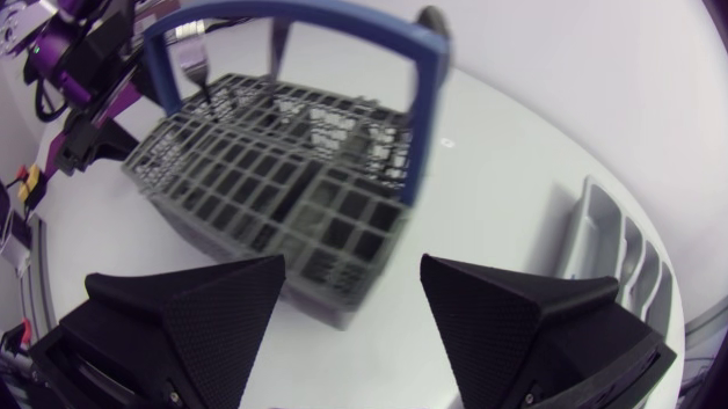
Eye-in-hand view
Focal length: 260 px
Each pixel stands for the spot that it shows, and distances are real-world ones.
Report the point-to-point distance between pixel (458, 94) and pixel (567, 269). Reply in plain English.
The estimated distance from pixel (567, 269) to pixel (458, 94) is 36.7 cm.
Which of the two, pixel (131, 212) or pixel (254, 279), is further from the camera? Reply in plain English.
Comparing pixel (131, 212) with pixel (254, 279), the object at greater depth is pixel (131, 212).
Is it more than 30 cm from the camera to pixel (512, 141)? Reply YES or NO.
YES
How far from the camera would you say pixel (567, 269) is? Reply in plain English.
Along the camera's viewing axis, pixel (567, 269) is 20.0 cm out.
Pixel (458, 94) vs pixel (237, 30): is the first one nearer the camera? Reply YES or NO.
YES
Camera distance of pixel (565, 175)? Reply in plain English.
The distance from the camera to pixel (565, 175) is 35.2 cm.
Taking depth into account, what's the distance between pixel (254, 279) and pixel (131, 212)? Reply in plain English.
The Euclidean distance from pixel (254, 279) to pixel (131, 212) measures 32.5 cm.
